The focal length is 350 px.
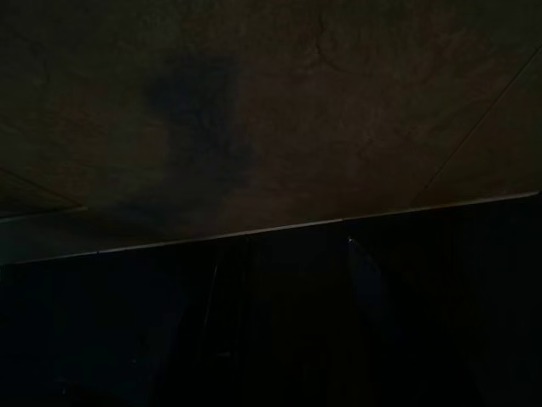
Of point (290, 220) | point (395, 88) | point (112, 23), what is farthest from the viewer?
point (290, 220)

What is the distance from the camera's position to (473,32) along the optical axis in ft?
0.705

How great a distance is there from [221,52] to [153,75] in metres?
0.049

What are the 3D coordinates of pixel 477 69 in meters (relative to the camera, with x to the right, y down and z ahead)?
(0.148, -0.096, 0.244)

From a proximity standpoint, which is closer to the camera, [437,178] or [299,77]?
[299,77]

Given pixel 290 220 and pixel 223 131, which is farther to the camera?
pixel 290 220

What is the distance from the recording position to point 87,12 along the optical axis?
0.593 ft

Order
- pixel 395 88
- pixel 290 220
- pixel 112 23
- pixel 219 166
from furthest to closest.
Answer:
pixel 290 220, pixel 219 166, pixel 395 88, pixel 112 23

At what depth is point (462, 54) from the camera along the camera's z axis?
0.229 m

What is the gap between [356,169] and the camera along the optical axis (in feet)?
1.257

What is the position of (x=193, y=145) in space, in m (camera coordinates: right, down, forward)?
(-0.070, -0.052, 0.306)

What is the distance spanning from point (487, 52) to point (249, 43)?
0.162 meters

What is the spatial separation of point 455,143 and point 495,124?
3.9cm

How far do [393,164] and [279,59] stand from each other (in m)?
0.210

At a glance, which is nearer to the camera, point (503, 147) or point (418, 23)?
point (418, 23)

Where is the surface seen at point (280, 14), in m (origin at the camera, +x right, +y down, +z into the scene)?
(0.005, -0.106, 0.190)

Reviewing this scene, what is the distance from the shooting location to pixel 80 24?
18.7cm

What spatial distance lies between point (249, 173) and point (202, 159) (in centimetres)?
5.7

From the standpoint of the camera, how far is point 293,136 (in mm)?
306

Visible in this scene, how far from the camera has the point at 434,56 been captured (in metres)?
0.229

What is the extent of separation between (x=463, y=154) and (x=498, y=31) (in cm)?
17.8

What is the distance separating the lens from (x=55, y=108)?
0.813ft

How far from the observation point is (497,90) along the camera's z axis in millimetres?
268
